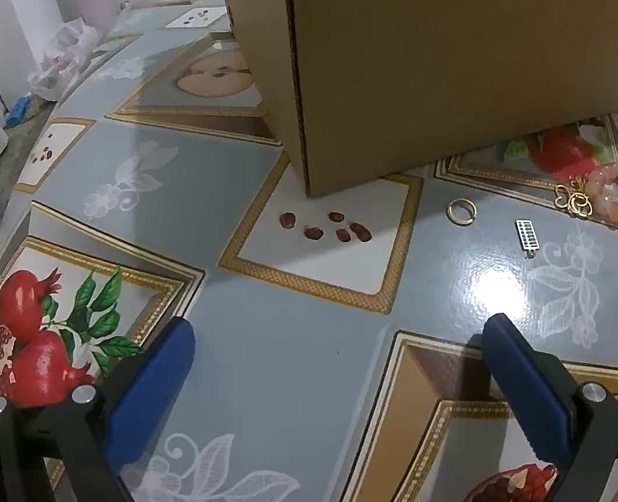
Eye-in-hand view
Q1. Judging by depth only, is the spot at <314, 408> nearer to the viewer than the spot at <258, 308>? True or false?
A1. true

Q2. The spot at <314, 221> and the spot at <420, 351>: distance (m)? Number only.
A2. 0.066

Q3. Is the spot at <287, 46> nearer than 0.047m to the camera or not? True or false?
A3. false

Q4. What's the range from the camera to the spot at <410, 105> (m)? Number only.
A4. 0.122

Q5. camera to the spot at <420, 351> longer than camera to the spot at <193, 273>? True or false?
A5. false

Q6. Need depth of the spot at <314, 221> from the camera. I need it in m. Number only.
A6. 0.146

